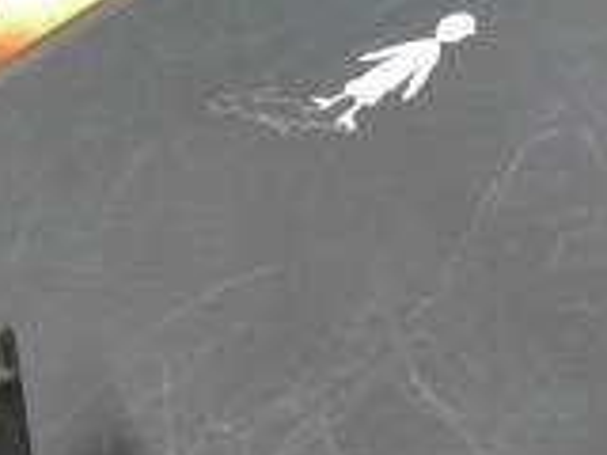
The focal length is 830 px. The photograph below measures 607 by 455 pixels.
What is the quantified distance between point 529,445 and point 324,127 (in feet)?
0.215

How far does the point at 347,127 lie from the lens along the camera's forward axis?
5.09 inches

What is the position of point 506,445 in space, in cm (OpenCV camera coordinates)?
(2.1, 2.3, 8.3)

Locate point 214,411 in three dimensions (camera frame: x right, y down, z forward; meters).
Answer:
(-0.010, 0.022, 0.098)

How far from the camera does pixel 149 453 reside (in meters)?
0.097

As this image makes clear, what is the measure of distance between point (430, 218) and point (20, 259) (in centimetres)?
6.9

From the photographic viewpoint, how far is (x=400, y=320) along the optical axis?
9.7 centimetres

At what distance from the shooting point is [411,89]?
13.0cm

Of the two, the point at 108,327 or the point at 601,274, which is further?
the point at 108,327

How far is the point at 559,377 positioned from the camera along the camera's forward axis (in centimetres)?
8.6

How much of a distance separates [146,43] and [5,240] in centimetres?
5.2

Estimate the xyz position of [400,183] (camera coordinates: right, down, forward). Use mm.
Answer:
(14, -6, 114)

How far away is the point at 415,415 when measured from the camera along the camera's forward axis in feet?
0.292

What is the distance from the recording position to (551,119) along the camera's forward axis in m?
0.112

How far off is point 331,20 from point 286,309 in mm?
70

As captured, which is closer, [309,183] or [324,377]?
[324,377]

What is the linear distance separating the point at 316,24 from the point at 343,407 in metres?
0.085

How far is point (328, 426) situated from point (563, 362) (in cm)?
2.7

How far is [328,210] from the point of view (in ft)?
0.381

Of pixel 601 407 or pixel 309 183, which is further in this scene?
pixel 309 183

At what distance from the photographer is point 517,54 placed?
0.414ft
